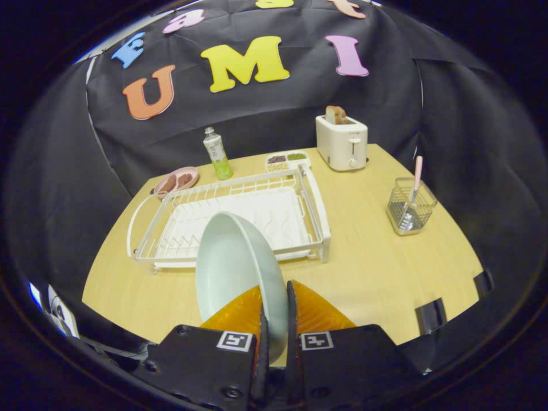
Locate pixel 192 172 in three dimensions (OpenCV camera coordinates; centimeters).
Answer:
(-35.8, -16.6, 74.2)

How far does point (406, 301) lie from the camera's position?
0.713 feet

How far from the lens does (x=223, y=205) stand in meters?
0.525

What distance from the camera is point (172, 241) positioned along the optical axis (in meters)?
0.432

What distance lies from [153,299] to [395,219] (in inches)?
22.98

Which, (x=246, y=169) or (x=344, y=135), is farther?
(x=246, y=169)

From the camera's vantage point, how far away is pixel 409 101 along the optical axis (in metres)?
0.595

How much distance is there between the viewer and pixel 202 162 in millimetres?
862

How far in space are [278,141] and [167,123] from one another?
56.4 centimetres

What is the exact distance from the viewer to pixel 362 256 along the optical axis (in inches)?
13.06

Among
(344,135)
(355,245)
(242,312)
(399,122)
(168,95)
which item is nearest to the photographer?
(242,312)

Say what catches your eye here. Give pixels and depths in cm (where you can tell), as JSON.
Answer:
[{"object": "white wire dish rack", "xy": [310, 200]}, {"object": "pale green plate", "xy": [233, 268]}, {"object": "white toaster", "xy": [342, 142], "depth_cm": 50.0}, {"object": "pink-handled spoon", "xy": [416, 177], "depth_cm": 30.2}, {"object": "clear mesh basket", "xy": [411, 207]}, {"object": "green-bottomed bottle", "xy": [217, 153], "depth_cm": 59.1}]

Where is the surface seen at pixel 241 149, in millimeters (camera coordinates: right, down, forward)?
(-159, -306, 838)

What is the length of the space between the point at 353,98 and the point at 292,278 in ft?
2.862

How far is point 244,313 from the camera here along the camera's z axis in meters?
0.092

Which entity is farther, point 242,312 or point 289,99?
point 289,99

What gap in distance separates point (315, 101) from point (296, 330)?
878mm

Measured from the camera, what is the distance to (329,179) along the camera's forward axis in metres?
0.570
